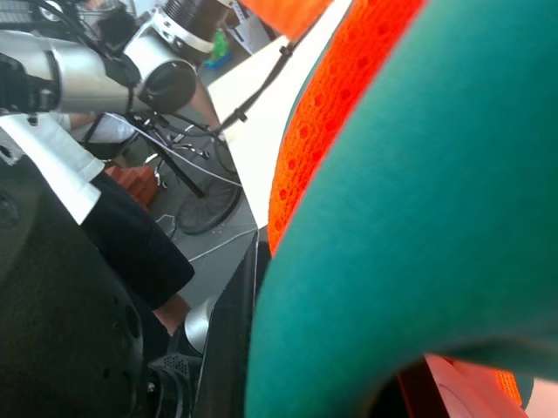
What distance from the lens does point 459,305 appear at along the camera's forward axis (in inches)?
1.94

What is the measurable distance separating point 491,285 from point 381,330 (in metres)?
0.017

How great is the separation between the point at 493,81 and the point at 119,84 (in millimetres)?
365

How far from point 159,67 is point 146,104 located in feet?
0.137

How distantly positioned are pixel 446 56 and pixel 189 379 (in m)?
0.358

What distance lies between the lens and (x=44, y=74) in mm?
299

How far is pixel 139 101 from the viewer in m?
0.357

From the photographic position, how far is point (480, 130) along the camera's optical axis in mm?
44

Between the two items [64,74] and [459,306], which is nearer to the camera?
[459,306]

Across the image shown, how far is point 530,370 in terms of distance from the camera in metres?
0.062

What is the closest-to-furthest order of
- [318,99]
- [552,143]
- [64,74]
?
[552,143] → [318,99] → [64,74]

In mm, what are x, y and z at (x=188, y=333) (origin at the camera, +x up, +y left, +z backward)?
(-157, 107, -428)

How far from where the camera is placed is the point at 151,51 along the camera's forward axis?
34.2 centimetres

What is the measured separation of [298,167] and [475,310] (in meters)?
0.039

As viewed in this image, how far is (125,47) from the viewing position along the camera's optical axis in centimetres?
34.1

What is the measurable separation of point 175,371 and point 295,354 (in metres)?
0.331

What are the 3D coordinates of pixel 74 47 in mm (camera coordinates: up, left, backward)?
(152, 189, -320)

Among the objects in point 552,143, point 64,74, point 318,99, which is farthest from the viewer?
point 64,74

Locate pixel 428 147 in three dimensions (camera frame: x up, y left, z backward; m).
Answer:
(0.008, -0.021, -0.046)

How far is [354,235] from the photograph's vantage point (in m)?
0.050

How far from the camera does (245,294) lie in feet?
0.216

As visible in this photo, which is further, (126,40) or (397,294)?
(126,40)

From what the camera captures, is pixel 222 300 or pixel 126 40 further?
pixel 126 40
